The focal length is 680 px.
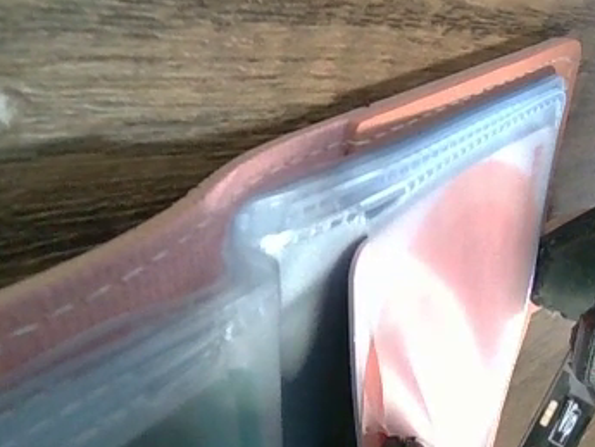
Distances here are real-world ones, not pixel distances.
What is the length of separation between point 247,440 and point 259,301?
1.6 cm

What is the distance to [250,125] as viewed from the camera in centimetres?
6.6

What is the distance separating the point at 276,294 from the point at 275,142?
1.5 cm

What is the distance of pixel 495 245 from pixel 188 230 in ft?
0.18

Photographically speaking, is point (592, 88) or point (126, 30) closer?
point (126, 30)

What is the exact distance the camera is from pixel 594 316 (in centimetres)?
10.5

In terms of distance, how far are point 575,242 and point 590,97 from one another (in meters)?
0.03

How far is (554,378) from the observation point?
0.628ft

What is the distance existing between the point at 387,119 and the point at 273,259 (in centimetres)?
2.4

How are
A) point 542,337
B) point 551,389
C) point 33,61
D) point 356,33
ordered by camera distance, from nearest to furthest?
point 33,61 < point 356,33 < point 542,337 < point 551,389

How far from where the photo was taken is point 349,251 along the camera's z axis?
73 millimetres

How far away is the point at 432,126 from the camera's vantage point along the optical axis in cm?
8.3

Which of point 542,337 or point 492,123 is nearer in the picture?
point 492,123

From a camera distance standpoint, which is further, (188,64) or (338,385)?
(338,385)

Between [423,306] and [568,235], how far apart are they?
0.157ft

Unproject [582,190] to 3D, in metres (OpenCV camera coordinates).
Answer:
(0.064, -0.007, 0.146)

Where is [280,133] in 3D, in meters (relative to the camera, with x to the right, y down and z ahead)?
(-0.002, -0.009, 0.069)

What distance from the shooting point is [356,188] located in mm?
72

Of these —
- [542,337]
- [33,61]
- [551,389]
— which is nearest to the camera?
[33,61]

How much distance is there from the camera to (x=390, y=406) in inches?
3.54

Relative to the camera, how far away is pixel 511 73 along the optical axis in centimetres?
9.6

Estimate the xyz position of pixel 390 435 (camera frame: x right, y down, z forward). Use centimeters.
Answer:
(1.3, 2.9, 9.1)

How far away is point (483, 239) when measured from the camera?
0.10 meters
